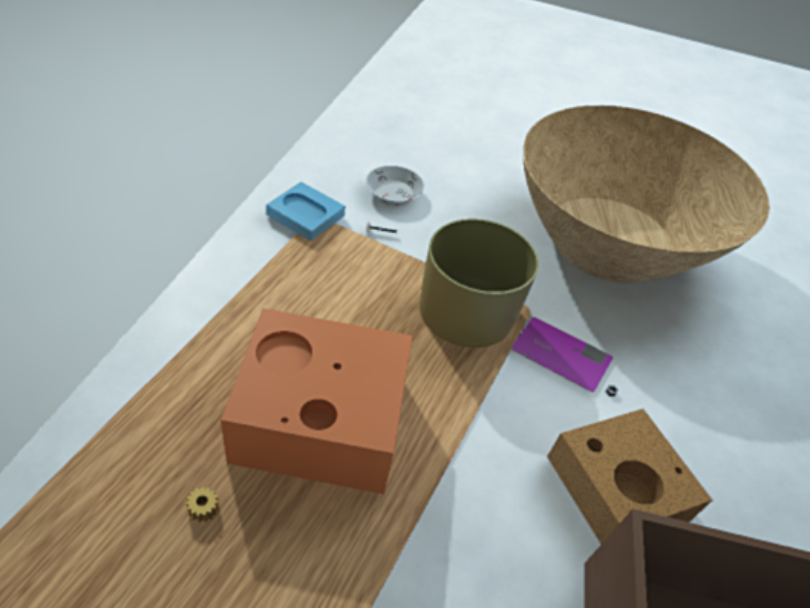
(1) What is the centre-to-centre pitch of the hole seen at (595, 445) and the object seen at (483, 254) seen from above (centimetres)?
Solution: Approximately 19.0 centimetres.
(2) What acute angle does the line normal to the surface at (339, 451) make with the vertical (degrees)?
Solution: Approximately 89°.
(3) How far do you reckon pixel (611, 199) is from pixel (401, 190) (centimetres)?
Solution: Approximately 25.2 centimetres.
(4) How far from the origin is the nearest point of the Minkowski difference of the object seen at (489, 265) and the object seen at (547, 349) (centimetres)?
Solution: Approximately 0.9 centimetres.
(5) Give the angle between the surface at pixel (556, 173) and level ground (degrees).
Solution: Approximately 55°.
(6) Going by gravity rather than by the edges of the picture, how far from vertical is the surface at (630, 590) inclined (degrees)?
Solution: Approximately 2°.
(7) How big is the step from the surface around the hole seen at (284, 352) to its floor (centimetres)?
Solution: Approximately 0.7 centimetres.
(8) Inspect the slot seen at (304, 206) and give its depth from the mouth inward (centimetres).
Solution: Approximately 0.6 centimetres.
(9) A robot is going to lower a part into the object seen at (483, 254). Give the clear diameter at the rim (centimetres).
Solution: Approximately 9.7 centimetres.
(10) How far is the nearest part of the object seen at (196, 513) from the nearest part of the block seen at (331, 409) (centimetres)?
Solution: Approximately 3.0 centimetres.
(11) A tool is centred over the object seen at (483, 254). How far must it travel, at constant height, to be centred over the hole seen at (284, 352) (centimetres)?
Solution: Approximately 20.8 centimetres.
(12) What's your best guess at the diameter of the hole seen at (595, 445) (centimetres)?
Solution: Approximately 1.4 centimetres.
